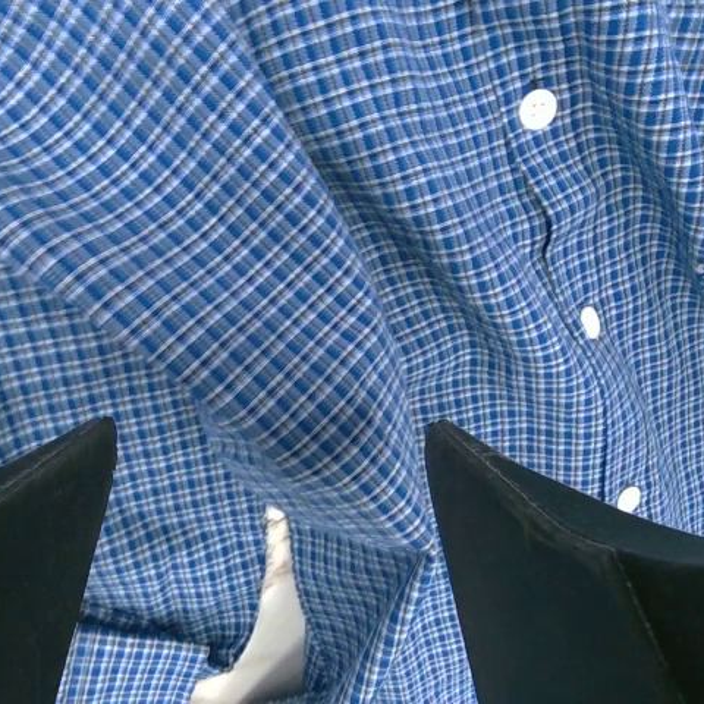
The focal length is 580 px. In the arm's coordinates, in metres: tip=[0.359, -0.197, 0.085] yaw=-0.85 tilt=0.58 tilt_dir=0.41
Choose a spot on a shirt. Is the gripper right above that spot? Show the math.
Shirt: pixel (277, 235)
Where the gripper would land: (258, 404)
Gap right in the image ≈ 0.008 m
Gap up in the image ≈ 0.046 m
Image right, in the arm's axes = (cos(yaw), sin(yaw)) = (cos(-0.85), sin(-0.85)) = (0.660, -0.751)
Image up, in the arm's axes = (-sin(yaw), cos(yaw)) = (0.751, 0.660)
Move = gap right · image right + gap up · image up = 0.008 · (0.660, -0.751) + 0.046 · (0.751, 0.660) = (0.040, 0.024) m
New position = tip + move = (0.359, -0.197) + (0.040, 0.024) = (0.399, -0.173) m
Distance to move = √(0.040² + 0.024²) = 0.047 m
Lined up (within 0.02 m)? 0.047 ≥ 0.02, so no
